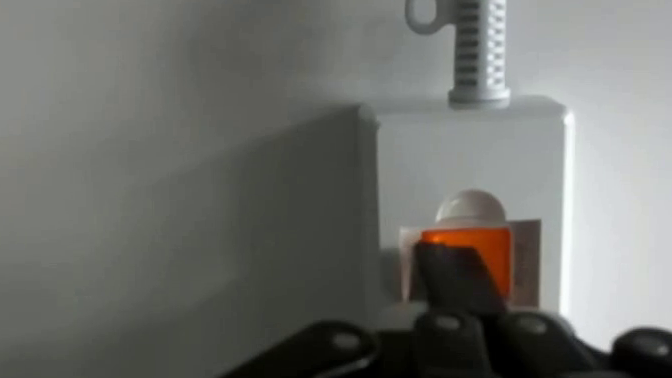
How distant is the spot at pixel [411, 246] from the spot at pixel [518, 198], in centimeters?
Approx. 2.8 centimeters
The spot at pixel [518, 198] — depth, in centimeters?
Approx. 17.4 centimeters
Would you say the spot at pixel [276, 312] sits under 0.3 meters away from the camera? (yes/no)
Yes
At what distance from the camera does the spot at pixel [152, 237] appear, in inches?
Approx. 8.6 inches
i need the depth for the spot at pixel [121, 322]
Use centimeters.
Approx. 22.3 centimeters
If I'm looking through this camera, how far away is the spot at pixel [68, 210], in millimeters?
Approx. 216 millimeters
